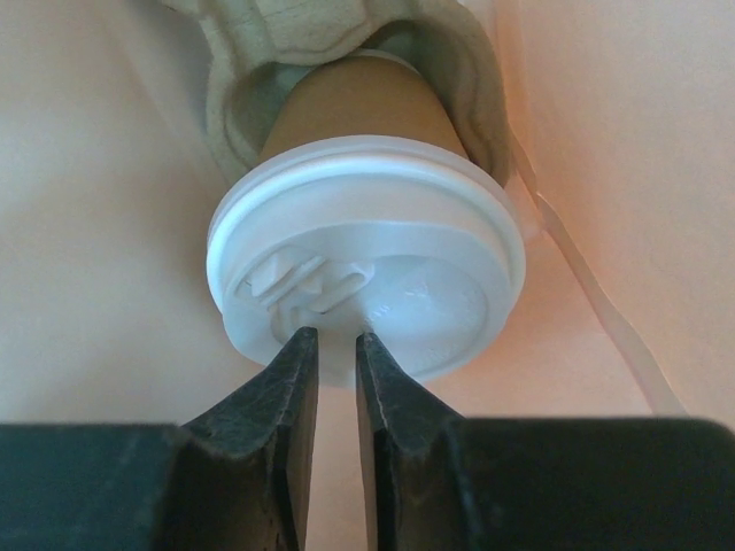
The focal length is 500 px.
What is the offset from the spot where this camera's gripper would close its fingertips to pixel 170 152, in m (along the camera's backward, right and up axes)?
(-0.048, -0.070, 0.070)

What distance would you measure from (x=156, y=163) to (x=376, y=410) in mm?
152

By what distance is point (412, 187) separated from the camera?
13.3 centimetres

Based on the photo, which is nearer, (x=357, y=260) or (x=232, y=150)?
(x=357, y=260)

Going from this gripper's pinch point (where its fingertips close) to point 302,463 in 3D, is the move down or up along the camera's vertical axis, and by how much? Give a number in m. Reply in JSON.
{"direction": "down", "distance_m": 0.018}

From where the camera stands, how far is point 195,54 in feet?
0.634

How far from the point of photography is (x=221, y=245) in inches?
5.71

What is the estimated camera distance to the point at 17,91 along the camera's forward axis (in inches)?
6.07

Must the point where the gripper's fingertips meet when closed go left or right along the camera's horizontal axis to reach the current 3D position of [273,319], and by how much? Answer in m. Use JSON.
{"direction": "left", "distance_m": 0.019}

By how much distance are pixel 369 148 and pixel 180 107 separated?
10.2cm

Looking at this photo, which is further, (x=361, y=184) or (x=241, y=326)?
(x=241, y=326)

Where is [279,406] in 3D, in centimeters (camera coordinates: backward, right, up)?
(-8.7, -1.6, -2.3)

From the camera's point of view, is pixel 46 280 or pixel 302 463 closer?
pixel 302 463

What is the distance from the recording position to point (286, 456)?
75 mm

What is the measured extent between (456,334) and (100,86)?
0.150 m

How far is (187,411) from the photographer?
9.40 inches

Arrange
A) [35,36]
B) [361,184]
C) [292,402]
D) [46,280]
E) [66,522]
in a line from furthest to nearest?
[46,280] → [35,36] → [361,184] → [292,402] → [66,522]

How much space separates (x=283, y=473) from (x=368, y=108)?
0.127 metres

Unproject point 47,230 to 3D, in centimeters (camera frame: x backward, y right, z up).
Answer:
(-17.2, -11.5, 1.6)

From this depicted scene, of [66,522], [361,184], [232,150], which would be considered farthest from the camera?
[232,150]

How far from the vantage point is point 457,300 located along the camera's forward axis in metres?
0.150

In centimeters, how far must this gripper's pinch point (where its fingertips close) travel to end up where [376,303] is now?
1.7

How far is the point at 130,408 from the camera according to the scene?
216 millimetres

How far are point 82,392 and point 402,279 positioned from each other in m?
0.146

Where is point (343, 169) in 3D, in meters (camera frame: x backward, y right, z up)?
(-0.133, -0.006, 0.028)

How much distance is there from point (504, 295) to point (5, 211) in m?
0.165

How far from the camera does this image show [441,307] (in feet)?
0.499
